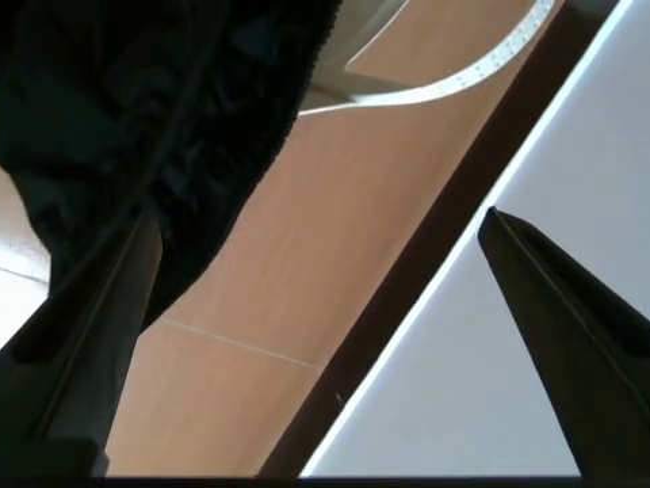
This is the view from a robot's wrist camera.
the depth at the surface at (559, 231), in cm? 61.2 cm.
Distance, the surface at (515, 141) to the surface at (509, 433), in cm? 43.3 cm.
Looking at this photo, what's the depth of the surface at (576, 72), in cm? 68.1 cm.
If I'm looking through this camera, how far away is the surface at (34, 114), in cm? 21.2 cm.
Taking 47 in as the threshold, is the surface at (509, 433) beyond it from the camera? No.
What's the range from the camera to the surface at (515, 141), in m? 0.721 m.
